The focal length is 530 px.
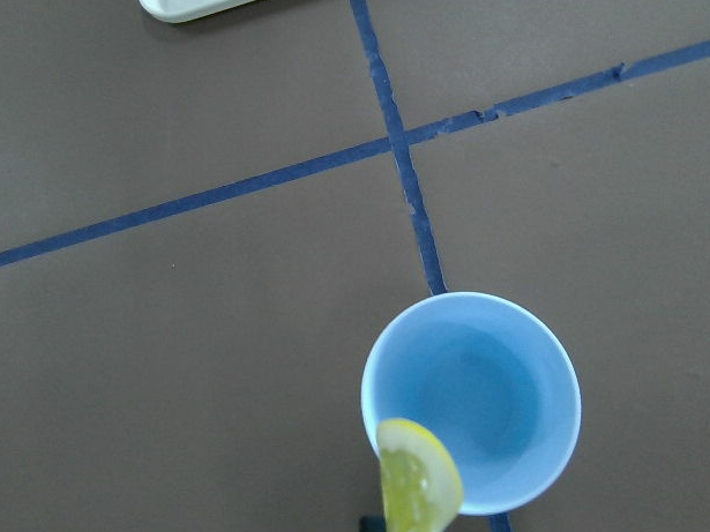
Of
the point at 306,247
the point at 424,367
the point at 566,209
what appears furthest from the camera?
the point at 306,247

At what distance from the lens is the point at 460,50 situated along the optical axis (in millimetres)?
323

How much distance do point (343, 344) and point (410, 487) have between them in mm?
145

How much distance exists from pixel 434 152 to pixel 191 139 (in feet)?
0.52

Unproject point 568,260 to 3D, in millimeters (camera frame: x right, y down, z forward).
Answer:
(111, -3, 279)

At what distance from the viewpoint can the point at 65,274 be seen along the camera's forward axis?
339 mm

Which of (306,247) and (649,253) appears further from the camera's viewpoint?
(306,247)

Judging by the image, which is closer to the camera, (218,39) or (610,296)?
(610,296)

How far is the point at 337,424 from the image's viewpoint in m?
0.28

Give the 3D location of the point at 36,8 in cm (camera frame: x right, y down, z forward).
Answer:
(-24.5, -19.8, 40.5)

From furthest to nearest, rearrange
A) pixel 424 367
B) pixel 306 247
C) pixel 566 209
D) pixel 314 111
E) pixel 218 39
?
pixel 218 39
pixel 314 111
pixel 306 247
pixel 566 209
pixel 424 367

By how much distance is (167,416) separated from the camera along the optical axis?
0.30 meters

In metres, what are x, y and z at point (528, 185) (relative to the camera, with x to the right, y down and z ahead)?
(0.095, -0.044, 0.293)

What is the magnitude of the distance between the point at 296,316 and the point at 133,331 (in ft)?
0.33

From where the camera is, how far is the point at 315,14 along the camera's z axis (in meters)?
0.35

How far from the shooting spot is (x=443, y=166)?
12.03 inches

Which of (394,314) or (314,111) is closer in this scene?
(394,314)

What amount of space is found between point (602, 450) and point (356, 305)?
0.460 feet

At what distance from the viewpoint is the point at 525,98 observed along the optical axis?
1.005 feet

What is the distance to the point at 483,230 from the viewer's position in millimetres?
292

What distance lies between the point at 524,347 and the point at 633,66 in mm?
184

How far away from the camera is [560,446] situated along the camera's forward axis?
18.9cm

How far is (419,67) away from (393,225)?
0.337 feet
